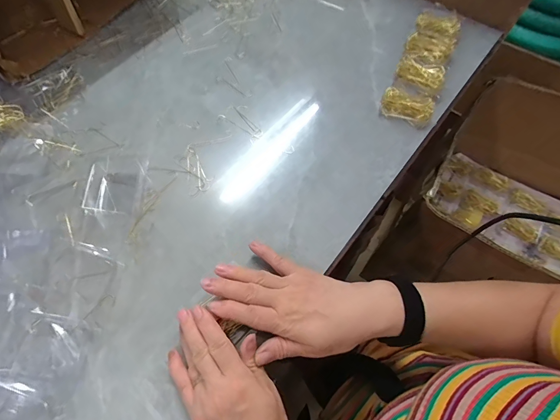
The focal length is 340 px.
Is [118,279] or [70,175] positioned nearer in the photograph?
[118,279]

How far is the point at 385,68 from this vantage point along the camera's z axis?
0.54 metres

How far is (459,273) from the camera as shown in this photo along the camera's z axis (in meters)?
0.64

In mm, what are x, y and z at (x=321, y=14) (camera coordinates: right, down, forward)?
(77, -367, 633)

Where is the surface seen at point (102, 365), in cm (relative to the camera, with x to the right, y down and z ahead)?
(-18.0, 15.8, 34.2)

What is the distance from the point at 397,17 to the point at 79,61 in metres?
0.55

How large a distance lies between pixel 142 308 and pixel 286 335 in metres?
0.16

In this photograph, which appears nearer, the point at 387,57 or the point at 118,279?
the point at 118,279

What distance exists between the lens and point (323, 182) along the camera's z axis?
0.45 metres

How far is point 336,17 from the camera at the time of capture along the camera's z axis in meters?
0.62

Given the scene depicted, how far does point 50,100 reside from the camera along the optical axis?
0.50m

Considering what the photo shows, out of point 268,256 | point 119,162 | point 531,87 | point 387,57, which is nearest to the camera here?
point 268,256

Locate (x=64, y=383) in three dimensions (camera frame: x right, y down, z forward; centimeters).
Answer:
(-21.4, 17.3, 33.5)

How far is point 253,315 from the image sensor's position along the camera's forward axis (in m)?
0.33

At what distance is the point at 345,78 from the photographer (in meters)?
0.55

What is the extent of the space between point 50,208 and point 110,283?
0.14 m

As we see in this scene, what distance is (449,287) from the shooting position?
35.0 cm

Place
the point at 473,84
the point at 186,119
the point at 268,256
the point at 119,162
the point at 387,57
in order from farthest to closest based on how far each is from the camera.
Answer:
the point at 473,84 > the point at 387,57 > the point at 186,119 > the point at 119,162 > the point at 268,256

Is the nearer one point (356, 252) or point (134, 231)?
point (134, 231)

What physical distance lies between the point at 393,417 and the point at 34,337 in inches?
14.79

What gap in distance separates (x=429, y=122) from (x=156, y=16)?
0.51 m

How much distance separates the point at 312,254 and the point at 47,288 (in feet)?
0.99

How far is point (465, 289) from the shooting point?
0.35 metres
